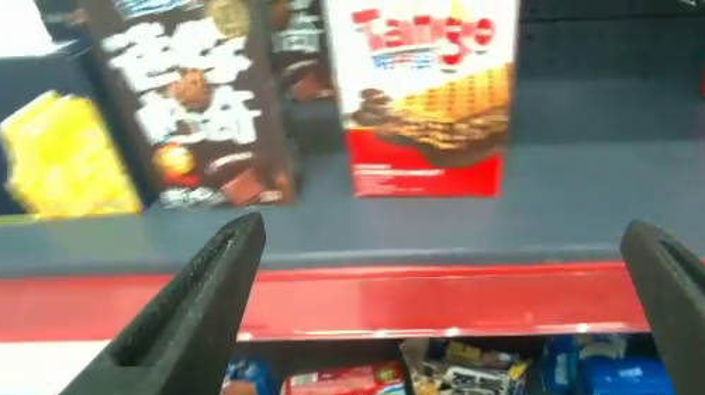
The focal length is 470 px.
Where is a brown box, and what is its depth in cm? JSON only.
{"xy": [183, 48], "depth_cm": 24.4}
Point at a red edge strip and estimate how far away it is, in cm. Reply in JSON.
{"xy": [348, 302], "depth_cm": 27.0}
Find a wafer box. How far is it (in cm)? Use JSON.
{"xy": [424, 51], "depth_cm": 24.9}
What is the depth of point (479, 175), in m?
0.30
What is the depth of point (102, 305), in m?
0.28
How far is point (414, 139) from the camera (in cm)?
28.3
